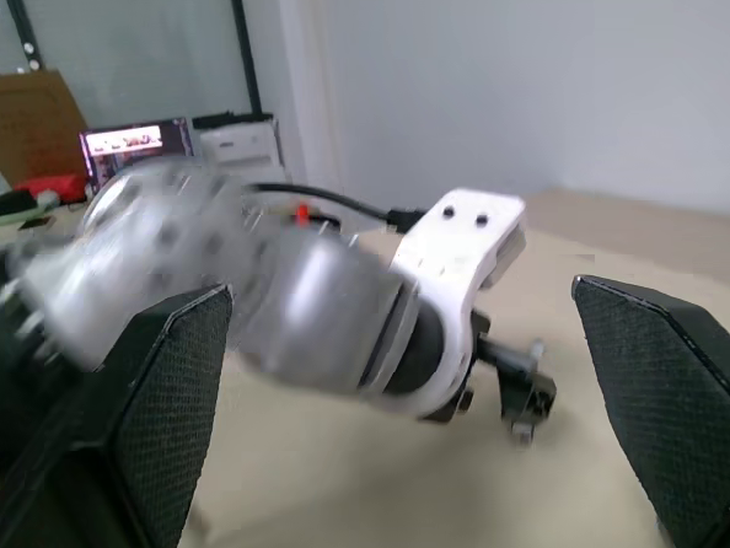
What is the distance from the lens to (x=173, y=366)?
71 millimetres

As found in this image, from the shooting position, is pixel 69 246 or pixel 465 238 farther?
pixel 465 238

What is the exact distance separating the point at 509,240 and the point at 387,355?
3.75 inches

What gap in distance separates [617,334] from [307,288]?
0.335 feet

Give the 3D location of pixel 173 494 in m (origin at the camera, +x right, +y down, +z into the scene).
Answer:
(-0.028, 0.032, 0.069)

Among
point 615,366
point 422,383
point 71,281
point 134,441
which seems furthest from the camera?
point 422,383

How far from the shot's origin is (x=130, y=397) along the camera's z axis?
0.197ft

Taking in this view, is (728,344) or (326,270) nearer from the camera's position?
(728,344)

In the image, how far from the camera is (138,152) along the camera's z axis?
1.360 metres

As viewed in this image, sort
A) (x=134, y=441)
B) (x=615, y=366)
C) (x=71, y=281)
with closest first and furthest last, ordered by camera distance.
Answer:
(x=134, y=441) < (x=615, y=366) < (x=71, y=281)

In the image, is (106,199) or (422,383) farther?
(422,383)

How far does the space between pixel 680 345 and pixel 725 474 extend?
0.057 feet

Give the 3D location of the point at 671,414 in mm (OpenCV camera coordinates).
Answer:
(45, 21, 71)

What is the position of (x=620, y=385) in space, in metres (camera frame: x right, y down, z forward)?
(0.044, 0.019, 0.085)

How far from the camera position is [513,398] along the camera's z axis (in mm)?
259

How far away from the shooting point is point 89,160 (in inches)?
52.12

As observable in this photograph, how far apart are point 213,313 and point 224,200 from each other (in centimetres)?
7.6

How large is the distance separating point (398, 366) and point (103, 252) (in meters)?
0.114

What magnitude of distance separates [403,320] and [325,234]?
0.043m

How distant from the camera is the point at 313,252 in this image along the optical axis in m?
0.169

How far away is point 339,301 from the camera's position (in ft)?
0.545

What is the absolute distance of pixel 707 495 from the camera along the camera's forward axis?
0.212ft

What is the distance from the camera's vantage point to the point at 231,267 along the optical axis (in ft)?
0.504
